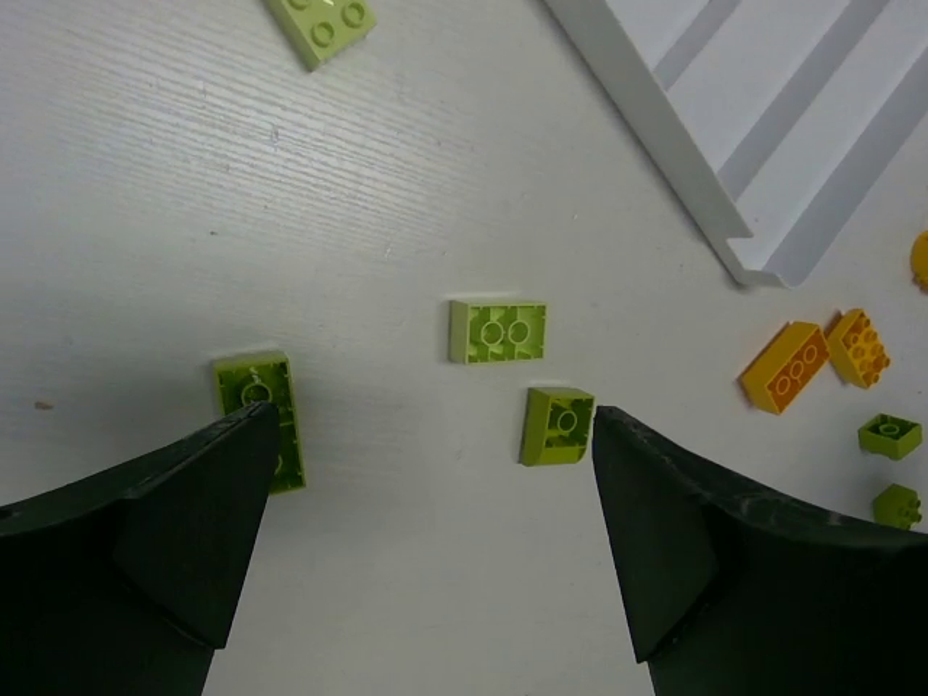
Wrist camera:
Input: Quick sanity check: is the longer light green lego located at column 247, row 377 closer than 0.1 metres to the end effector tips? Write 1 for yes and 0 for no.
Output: 0
